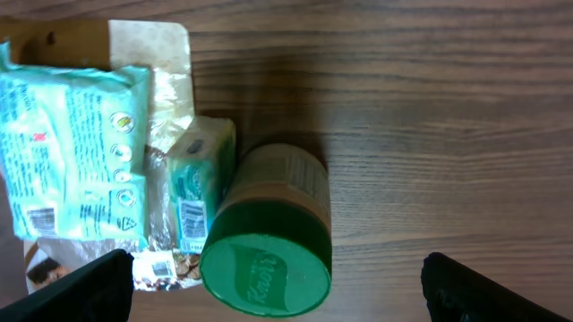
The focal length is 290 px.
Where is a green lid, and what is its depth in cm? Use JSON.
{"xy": [265, 267], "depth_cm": 13.7}
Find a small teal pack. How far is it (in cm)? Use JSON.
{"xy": [201, 153], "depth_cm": 15.1}
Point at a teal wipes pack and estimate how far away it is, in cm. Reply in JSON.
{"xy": [74, 110], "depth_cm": 15.5}
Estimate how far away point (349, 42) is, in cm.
15.7
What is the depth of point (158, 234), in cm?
22.5
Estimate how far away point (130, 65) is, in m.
0.17
